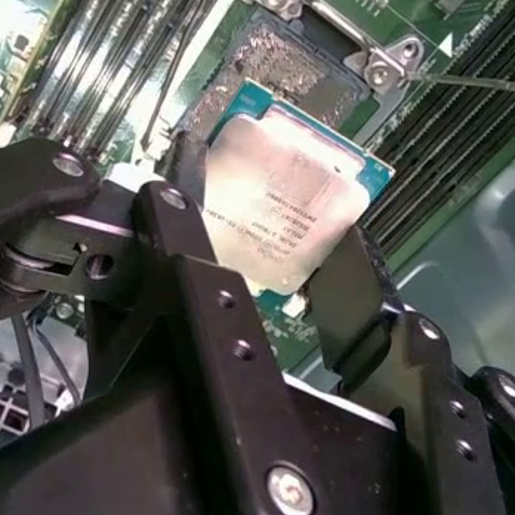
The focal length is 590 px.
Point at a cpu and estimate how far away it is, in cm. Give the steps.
Position in the image: (293, 203)
Edge pixels: (207, 147), (340, 238)
Apparent size = √((340 - 207)² + (238 - 147)²) = 161 px
Real size ≈ 4.4 cm
Distance = focal length · real size / apparent size = 590 · 4.4 / 161 = 16.1 cm
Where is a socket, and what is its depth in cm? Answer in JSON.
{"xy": [304, 59], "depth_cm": 21.0}
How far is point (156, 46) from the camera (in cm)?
20.9
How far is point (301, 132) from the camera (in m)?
0.146
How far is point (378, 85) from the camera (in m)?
0.211
